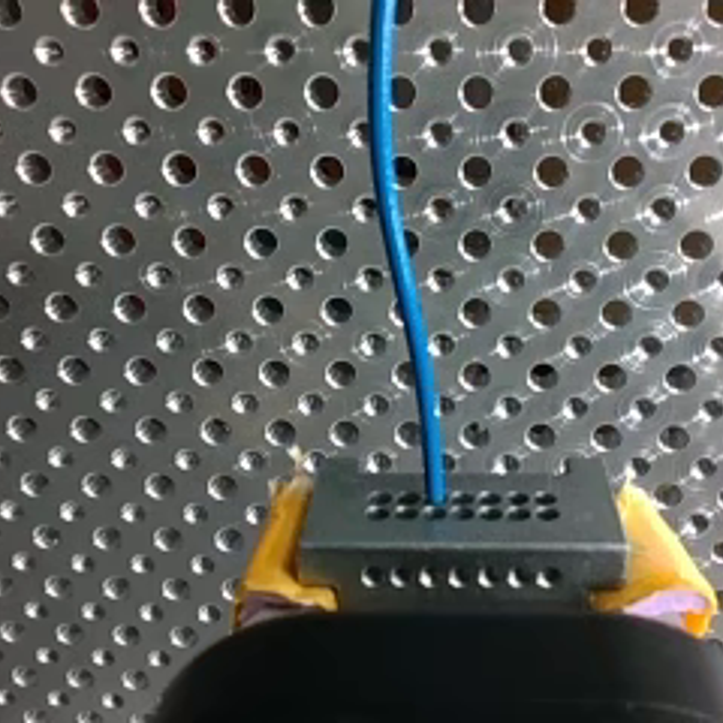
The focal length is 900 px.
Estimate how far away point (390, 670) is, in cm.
7.7
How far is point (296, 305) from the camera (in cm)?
26.1
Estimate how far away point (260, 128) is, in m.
0.240
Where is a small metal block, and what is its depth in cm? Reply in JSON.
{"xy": [519, 546], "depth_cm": 11.0}
